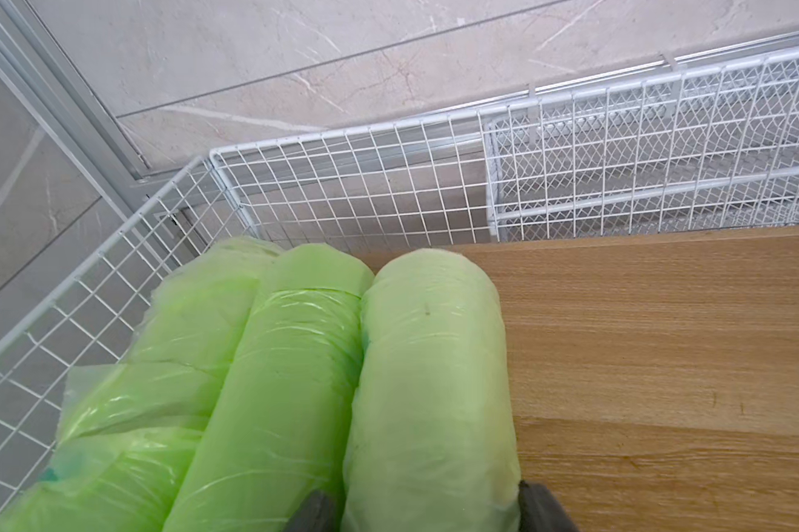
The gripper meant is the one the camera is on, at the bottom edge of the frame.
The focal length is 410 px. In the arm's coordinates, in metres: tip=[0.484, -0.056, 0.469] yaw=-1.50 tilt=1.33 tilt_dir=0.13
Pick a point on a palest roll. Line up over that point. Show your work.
Palest roll: at (429, 390)
Going straight down, the gripper lands at: (425, 514)
Offset right in the picture ≈ 0.005 m
Offset up in the picture ≈ 0.023 m
Picture right, in the arm's axes = (cos(yaw), sin(yaw)) = (cos(-1.50), sin(-1.50)) = (0.071, -0.997)
Picture up, in the arm's axes = (-sin(yaw), cos(yaw)) = (0.997, 0.071)
Move = offset right × picture right + offset up × picture up = 0.005 × (0.071, -0.997) + 0.023 × (0.997, 0.071) = (0.023, -0.003) m
New position = tip + move = (0.484, -0.056) + (0.023, -0.003) = (0.507, -0.059) m
Distance to move = √(0.023² + (-0.003)²) = 0.023 m
Lined up already (within 0.02 m)? 0.023 ≥ 0.02, so no
